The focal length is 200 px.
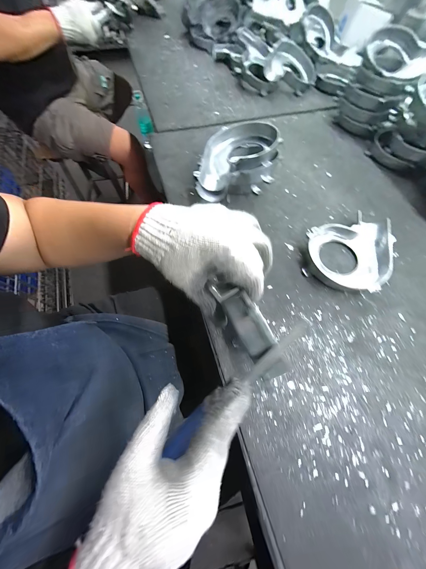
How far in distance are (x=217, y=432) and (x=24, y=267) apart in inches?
12.86

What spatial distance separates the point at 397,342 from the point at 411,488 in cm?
19.4

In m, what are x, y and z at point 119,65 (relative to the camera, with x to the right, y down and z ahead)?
(-0.849, -1.991, 1.850)

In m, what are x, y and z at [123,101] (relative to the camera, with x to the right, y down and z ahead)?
(-0.431, -0.875, 0.975)

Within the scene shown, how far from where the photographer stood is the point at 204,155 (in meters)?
0.43

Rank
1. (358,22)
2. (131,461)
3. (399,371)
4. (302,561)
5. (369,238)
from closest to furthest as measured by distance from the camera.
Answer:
1. (131,461)
2. (302,561)
3. (399,371)
4. (369,238)
5. (358,22)

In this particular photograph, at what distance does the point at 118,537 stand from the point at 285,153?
2.351 ft

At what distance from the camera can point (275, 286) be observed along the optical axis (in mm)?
382

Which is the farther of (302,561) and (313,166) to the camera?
(313,166)

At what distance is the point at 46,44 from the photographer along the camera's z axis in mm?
592

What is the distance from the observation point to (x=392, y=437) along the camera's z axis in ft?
0.96

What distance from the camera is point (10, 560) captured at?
164 millimetres

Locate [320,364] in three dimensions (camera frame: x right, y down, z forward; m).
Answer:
(0.173, 0.129, 0.328)

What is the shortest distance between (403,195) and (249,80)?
55.6 cm

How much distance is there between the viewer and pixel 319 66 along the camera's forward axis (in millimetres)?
669

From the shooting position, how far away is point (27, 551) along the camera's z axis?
0.17 m

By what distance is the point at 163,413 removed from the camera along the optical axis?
7.49 inches

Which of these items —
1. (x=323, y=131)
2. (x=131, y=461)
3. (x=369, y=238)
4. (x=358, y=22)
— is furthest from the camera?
(x=358, y=22)

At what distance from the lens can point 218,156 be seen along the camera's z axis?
0.47 metres

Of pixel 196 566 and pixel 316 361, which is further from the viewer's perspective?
pixel 196 566

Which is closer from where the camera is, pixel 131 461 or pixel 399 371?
pixel 131 461

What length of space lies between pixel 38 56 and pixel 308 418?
1110mm

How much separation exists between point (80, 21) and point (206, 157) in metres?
0.66
